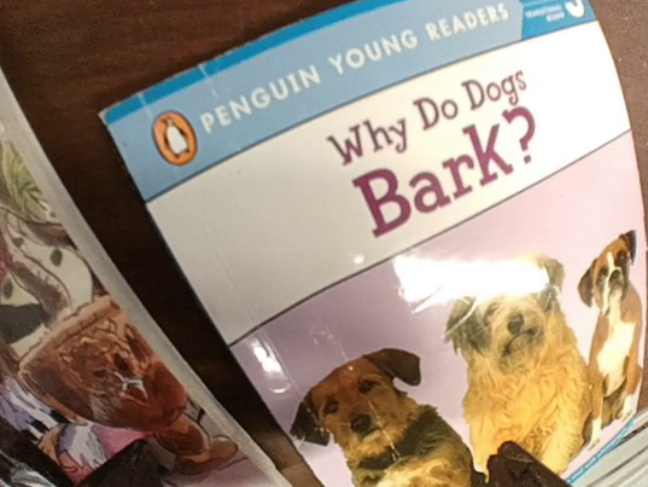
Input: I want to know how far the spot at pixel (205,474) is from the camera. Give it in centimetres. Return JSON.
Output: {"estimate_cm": 9.7}
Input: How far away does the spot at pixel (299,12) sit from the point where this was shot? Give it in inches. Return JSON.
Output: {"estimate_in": 3.7}
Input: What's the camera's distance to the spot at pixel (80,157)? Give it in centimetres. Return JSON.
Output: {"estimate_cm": 8.7}
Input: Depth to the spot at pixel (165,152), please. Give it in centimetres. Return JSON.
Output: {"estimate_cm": 8.7}
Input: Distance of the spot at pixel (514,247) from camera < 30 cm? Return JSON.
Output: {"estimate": true}
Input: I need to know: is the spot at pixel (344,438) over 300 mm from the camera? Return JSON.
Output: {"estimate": false}
